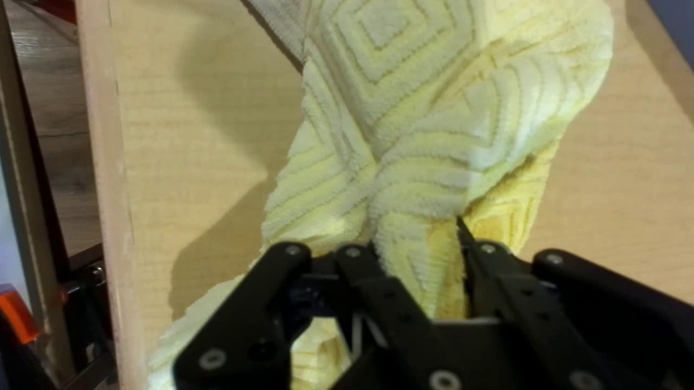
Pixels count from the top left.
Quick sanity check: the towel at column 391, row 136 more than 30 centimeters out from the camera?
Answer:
No
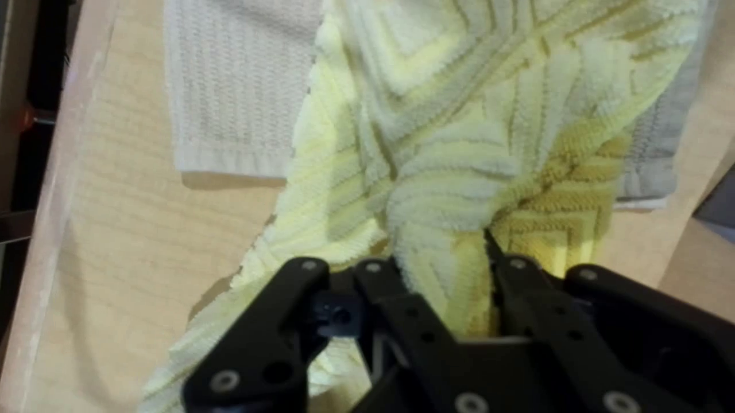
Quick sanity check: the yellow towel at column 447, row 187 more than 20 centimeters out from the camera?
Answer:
No
